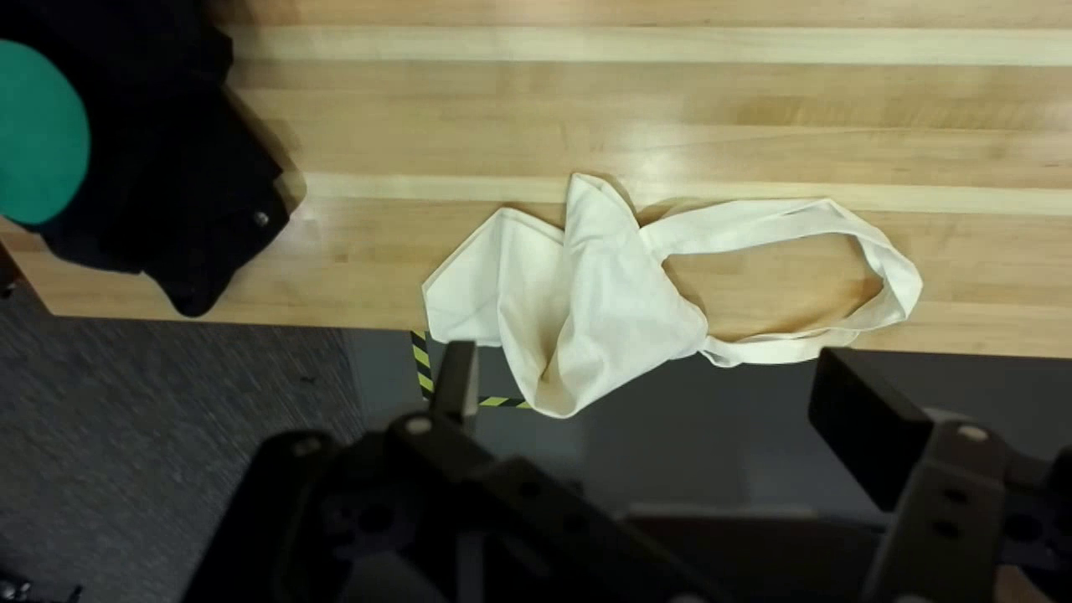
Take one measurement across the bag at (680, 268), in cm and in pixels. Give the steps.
Actual span ≈ 44.1 cm
Opposite edges: (429, 329), (868, 224)
Span in the image = √((868 - 429)² + (329 - 224)²) = 451 px
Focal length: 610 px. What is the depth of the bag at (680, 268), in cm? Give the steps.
Distance = focal length · actual span / span in the image = 610 · 44.1 / 451 = 59.6 cm
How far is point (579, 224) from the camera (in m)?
0.56
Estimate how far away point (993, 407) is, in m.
1.86
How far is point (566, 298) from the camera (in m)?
0.63
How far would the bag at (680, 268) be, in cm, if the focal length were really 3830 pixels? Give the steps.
Distance = focal length · actual span / span in the image = 3830 · 44.1 / 451 = 374.5 cm
